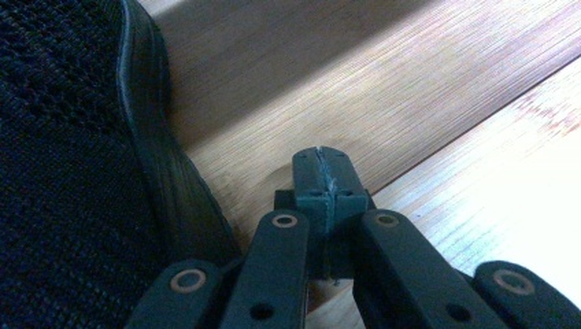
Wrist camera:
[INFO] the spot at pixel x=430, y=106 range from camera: 0.12 m
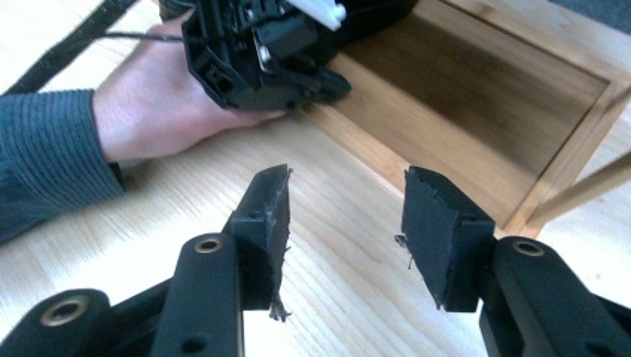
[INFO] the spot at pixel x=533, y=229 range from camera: 0.23 m
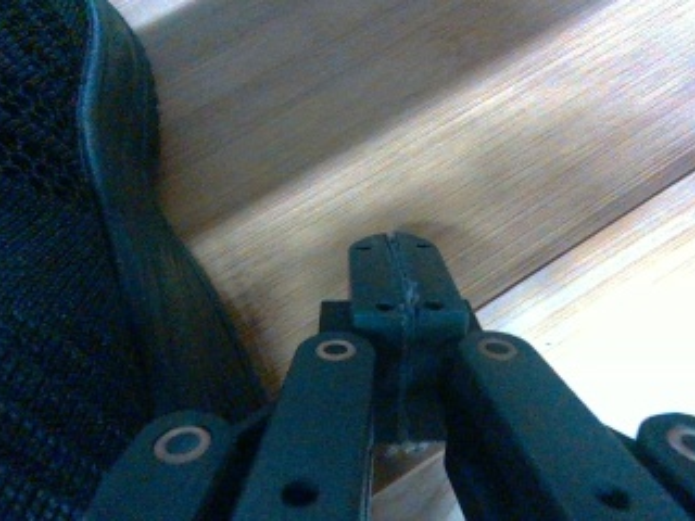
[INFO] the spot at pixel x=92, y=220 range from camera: 0.11 m
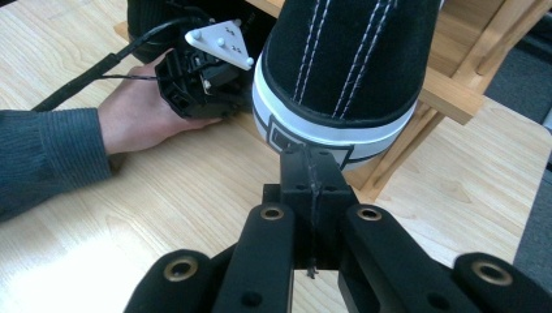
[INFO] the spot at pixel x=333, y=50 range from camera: 0.12 m
